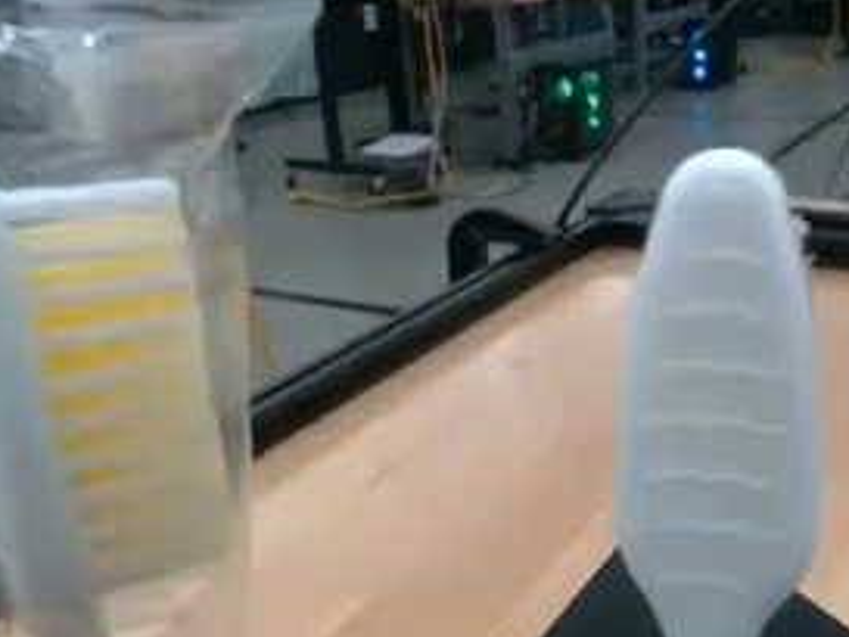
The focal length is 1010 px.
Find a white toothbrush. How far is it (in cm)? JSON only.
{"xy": [719, 411], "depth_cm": 7.8}
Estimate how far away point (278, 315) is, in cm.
319.4
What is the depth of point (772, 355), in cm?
7.7
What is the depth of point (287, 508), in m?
0.405
